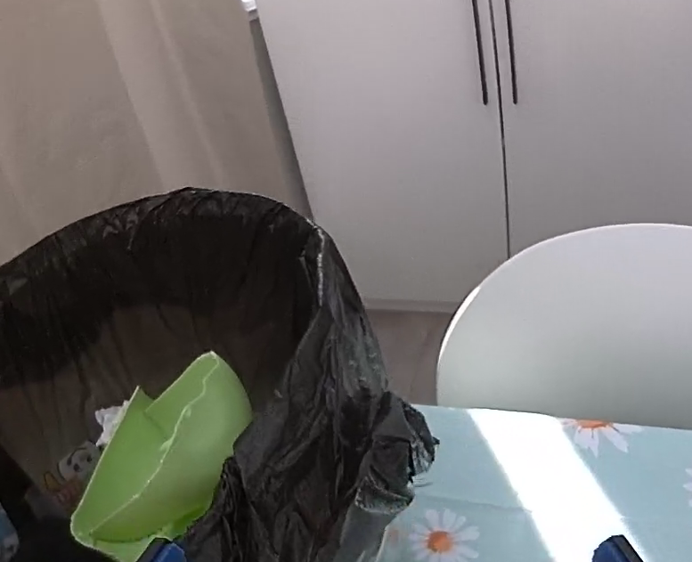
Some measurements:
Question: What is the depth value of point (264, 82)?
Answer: 120.3 cm.

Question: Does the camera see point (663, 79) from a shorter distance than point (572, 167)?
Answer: Yes.

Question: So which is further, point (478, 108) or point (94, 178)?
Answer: Point (478, 108).

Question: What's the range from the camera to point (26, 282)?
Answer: 27.7 cm.

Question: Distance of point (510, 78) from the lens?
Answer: 105.6 cm.

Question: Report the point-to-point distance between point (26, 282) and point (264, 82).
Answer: 103.3 cm.

